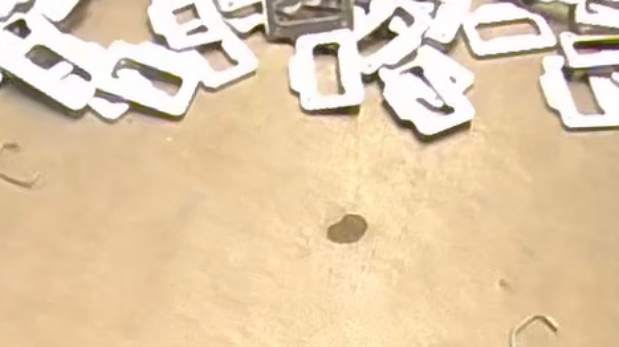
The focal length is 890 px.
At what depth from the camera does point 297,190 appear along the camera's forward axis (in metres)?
0.46

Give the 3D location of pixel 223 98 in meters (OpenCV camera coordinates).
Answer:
(-0.047, -0.041, 0.489)

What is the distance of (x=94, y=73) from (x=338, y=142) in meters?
0.14

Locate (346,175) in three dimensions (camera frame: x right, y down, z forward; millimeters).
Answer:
(19, 1, 462)

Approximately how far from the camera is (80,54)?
491 millimetres

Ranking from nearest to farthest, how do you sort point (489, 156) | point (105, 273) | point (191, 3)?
point (105, 273), point (489, 156), point (191, 3)

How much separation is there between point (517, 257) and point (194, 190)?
0.538ft

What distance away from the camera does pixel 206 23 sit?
517mm

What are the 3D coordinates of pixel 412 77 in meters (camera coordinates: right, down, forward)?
(0.057, -0.053, 0.498)

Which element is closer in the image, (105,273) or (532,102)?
(105,273)

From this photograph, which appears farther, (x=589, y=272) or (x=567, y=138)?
(x=567, y=138)

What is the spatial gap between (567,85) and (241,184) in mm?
193

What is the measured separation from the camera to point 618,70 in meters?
0.51

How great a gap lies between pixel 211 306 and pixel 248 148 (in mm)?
93

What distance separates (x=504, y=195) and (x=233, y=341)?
0.519ft

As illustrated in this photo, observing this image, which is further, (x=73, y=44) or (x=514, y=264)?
(x=73, y=44)

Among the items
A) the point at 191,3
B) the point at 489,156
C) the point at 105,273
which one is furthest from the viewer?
the point at 191,3

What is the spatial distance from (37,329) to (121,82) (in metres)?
0.15

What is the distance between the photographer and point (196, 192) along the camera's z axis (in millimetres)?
453

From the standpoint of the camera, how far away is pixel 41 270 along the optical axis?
424mm

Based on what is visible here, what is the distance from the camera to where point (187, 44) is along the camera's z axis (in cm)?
50.7

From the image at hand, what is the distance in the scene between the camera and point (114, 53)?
49.5 centimetres

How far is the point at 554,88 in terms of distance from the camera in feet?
1.65
